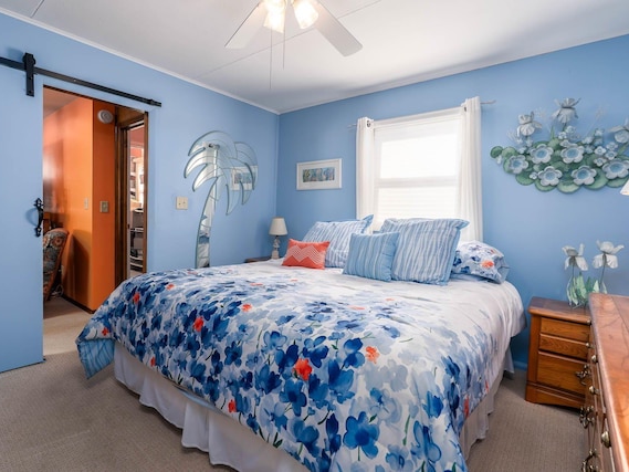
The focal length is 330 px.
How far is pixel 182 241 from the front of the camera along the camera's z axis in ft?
11.1

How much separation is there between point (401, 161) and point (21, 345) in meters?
3.46

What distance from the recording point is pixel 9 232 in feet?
7.60

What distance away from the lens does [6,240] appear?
7.57 feet

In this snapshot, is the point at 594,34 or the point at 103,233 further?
the point at 103,233

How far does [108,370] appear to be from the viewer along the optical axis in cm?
241

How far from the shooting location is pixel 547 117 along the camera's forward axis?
2.53 metres

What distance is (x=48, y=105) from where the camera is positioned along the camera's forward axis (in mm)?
4043

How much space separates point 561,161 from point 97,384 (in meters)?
3.59

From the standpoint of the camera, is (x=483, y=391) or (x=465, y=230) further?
(x=465, y=230)

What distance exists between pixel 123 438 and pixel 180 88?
9.71 feet

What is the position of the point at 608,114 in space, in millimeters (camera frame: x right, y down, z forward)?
(2028, -839, 2322)

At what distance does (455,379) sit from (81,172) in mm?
4231

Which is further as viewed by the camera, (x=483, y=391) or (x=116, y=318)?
(x=116, y=318)

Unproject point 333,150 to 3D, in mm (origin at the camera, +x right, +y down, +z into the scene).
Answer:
(211, -961, 3776)

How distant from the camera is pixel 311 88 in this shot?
350 centimetres

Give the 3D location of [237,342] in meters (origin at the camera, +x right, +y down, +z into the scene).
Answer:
(-0.33, 0.45, 1.40)

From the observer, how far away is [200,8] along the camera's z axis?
2.17 meters

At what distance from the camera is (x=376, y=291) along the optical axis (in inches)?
75.1

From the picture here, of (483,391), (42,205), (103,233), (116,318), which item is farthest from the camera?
(103,233)

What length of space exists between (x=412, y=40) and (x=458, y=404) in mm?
2451

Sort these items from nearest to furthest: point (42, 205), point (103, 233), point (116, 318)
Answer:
1. point (116, 318)
2. point (42, 205)
3. point (103, 233)

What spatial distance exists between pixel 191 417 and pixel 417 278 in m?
1.54
